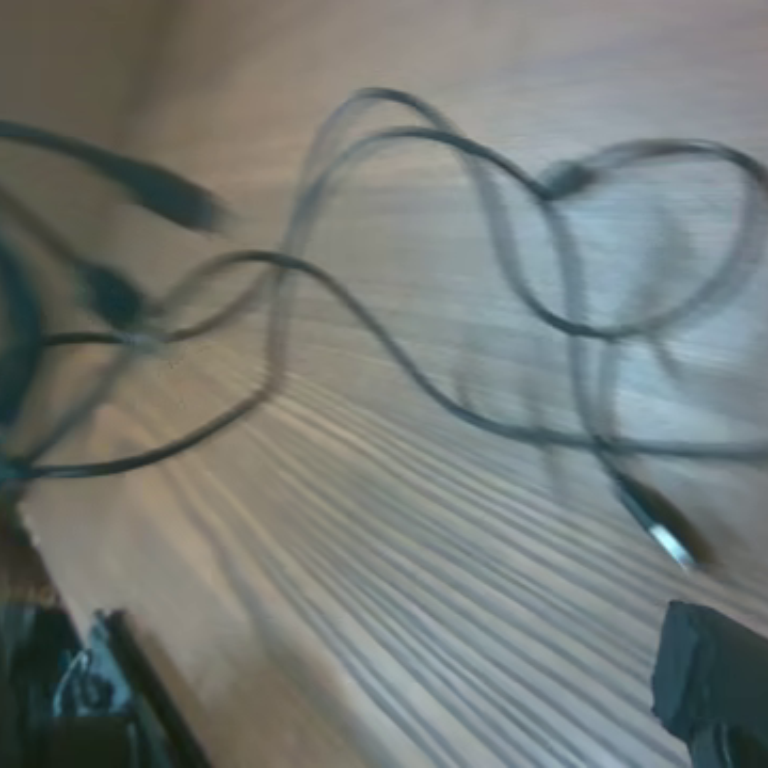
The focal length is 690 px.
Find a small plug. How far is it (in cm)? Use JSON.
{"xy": [658, 515], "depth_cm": 22.4}
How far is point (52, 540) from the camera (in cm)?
74.8
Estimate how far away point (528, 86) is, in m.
0.312
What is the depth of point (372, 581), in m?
0.327
